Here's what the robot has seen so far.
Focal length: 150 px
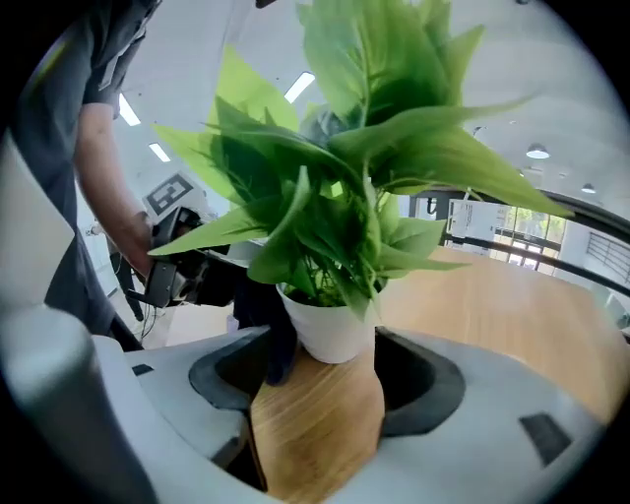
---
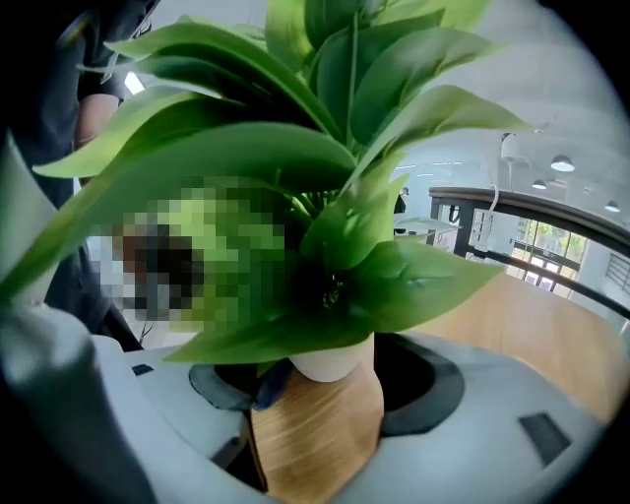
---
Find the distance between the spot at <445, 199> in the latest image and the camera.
49.9 cm
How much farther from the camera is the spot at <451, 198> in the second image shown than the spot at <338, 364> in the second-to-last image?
32.2 cm
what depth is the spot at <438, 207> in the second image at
53.7 cm
